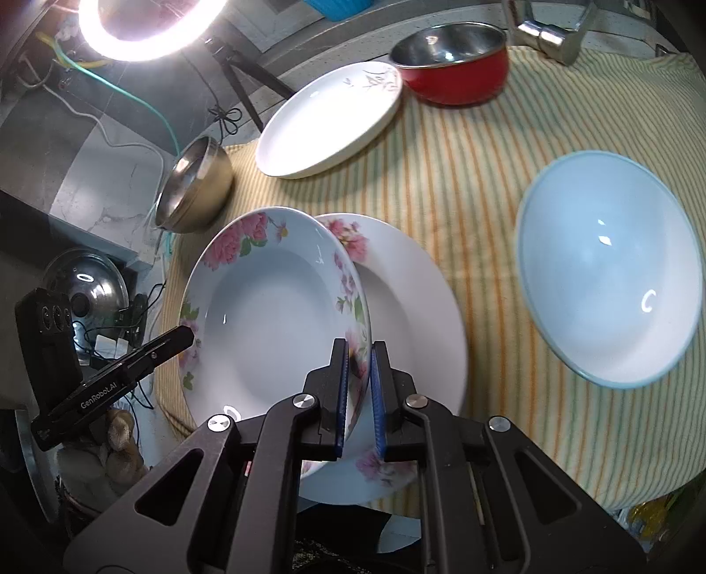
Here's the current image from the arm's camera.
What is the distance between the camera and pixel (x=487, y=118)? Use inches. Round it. 7
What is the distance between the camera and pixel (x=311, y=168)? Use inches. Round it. 8
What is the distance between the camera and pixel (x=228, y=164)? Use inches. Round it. 12
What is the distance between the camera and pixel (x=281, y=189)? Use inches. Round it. 11
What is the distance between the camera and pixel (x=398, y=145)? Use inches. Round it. 8
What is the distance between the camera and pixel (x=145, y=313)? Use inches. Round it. 19
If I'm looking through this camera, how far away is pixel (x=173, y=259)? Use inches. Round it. 15
